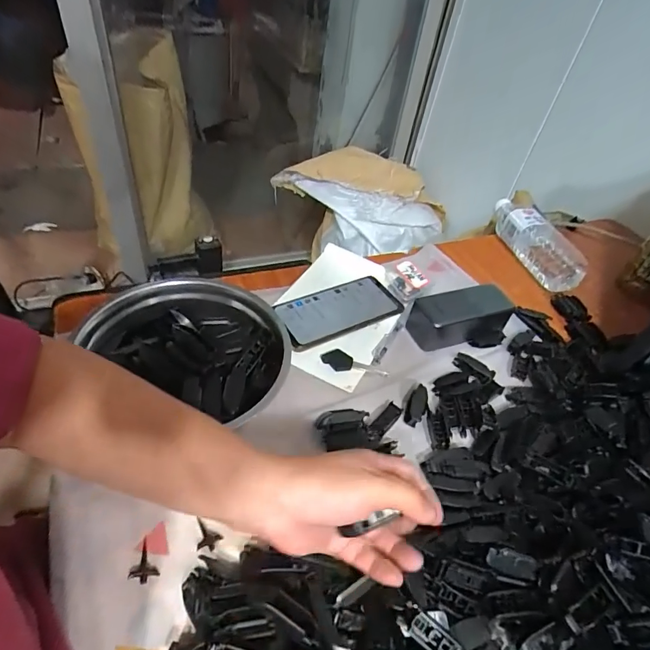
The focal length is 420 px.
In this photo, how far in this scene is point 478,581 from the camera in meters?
0.326

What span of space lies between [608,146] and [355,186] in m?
0.644

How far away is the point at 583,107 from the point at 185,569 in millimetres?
1189

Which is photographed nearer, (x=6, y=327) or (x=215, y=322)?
(x=6, y=327)

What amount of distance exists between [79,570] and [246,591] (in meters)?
0.135

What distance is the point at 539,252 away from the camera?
2.178 ft

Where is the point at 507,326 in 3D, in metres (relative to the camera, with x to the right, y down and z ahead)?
(0.236, 0.002, 0.551)

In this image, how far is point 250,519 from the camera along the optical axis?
261 mm

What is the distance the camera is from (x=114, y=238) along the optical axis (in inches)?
57.27

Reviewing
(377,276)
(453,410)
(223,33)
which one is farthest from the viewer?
(223,33)

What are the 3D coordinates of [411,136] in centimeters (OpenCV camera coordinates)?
(25.6, -55.8, 125.6)

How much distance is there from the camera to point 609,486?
389 millimetres

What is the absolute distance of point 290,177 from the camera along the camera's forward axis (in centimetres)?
117.8

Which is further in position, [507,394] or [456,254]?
[456,254]

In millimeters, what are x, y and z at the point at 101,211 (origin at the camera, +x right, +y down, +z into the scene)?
(-742, -377, 1408)

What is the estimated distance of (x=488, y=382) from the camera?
49.3 cm

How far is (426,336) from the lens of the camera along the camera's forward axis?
541 millimetres

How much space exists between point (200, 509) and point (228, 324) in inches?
9.19

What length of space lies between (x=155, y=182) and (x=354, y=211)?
0.674m

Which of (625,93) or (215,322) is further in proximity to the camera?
(625,93)

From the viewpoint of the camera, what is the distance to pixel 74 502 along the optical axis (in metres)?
0.348

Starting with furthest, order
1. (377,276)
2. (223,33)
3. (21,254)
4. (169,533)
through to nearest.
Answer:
1. (223,33)
2. (21,254)
3. (377,276)
4. (169,533)

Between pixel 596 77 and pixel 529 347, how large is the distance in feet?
2.436
